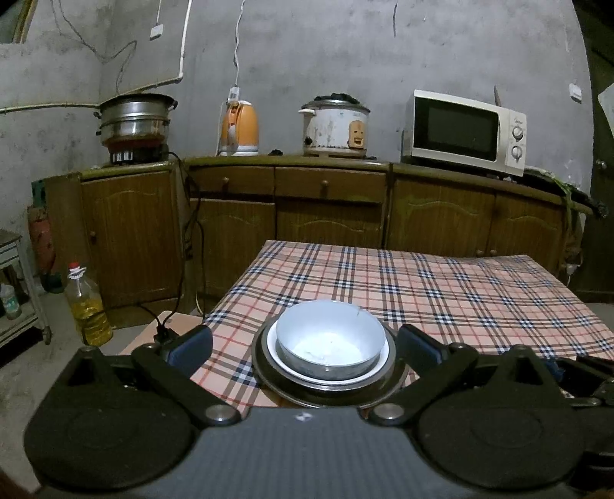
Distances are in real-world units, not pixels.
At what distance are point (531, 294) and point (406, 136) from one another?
804mm

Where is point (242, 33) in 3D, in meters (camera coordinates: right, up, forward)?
(-0.357, 1.283, 1.193)

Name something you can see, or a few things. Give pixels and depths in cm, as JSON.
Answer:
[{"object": "plaid table", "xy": [441, 291], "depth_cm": 59.5}, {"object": "oil bottle", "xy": [86, 304], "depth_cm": 89.7}, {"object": "steamer pot", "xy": [136, 115], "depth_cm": 86.8}, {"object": "wooden cabinet", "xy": [325, 207], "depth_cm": 97.6}, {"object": "white plate", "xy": [274, 351], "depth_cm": 32.6}, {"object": "white bowl", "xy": [329, 336], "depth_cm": 38.0}]

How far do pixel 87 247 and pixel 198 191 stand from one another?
0.518m

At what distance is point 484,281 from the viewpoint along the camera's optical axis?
0.642 metres

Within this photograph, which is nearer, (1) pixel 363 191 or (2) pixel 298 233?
(1) pixel 363 191

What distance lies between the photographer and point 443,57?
1050 millimetres

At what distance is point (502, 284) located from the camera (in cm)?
62.8

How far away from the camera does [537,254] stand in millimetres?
836

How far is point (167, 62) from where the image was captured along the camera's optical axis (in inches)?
51.61

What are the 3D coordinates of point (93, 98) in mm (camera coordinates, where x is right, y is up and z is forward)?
(-1578, 1218, 1413)

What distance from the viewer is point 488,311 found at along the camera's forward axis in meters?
0.518

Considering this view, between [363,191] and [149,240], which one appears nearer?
[363,191]

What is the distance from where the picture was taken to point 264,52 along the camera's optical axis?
4.018 ft

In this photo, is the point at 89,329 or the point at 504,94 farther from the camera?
the point at 504,94

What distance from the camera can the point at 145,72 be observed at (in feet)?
4.444

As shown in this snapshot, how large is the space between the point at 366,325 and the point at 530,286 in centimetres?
60.1

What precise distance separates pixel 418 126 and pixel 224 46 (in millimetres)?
1197
